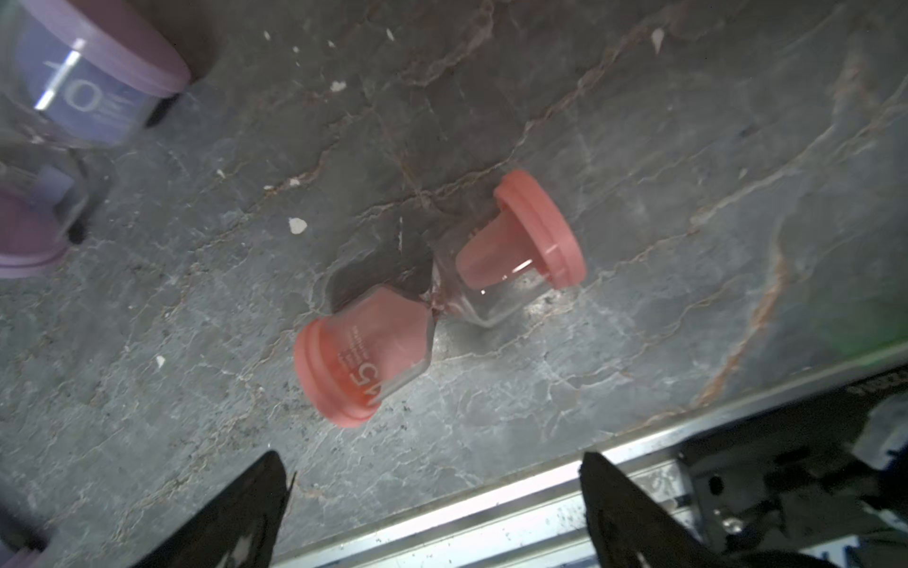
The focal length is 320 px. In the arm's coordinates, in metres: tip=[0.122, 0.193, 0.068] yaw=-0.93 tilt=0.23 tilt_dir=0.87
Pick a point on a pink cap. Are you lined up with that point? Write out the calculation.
Pink cap: pixel (521, 194)
Going straight down, the gripper lands at: (448, 364)
Gap right in the picture ≈ 0.024 m
Gap up in the picture ≈ 0.073 m
Picture right, in the arm's axes = (cos(yaw), sin(yaw)) = (cos(-0.93), sin(-0.93)) = (0.598, -0.802)
Picture up, in the arm's axes = (-sin(yaw), cos(yaw)) = (0.802, 0.598)
Move = gap right × picture right + gap up × picture up = 0.024 × (0.598, -0.802) + 0.073 × (0.802, 0.598) = (0.073, 0.024) m
Target = tip + move = (0.122, 0.193) + (0.073, 0.024) = (0.195, 0.217) m
Length of the move = √(0.073² + 0.024²) = 0.077 m
Lined up (within 0.02 m)? 0.077 ≥ 0.02, so no
